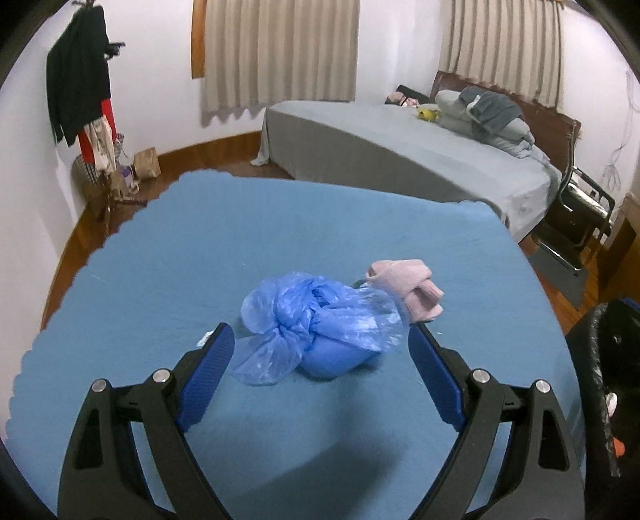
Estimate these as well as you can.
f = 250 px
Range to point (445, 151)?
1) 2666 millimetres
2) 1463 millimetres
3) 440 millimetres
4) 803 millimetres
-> 4) 803 millimetres
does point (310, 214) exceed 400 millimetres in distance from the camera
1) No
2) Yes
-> 1) No
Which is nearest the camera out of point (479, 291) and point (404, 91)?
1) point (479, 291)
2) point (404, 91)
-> 1) point (479, 291)
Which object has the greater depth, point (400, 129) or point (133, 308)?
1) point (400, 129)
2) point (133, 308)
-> 1) point (400, 129)
